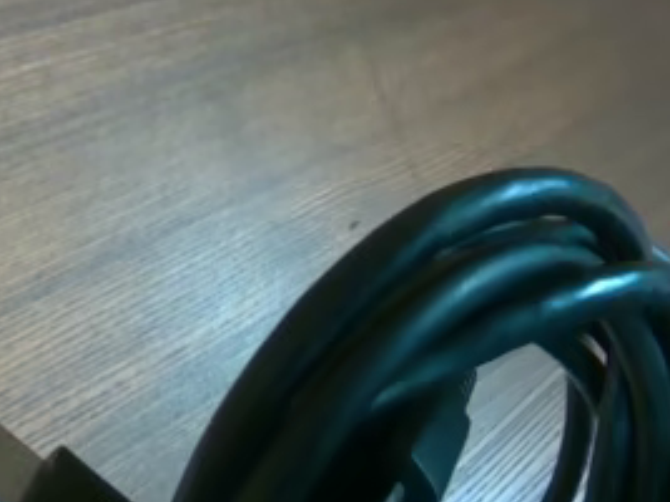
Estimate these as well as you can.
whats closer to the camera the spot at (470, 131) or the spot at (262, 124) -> the spot at (262, 124)
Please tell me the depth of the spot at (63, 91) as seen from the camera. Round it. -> 33 cm
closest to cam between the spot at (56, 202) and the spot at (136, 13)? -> the spot at (56, 202)
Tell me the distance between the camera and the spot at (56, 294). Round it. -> 31 cm
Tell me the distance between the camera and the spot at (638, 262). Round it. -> 11 cm
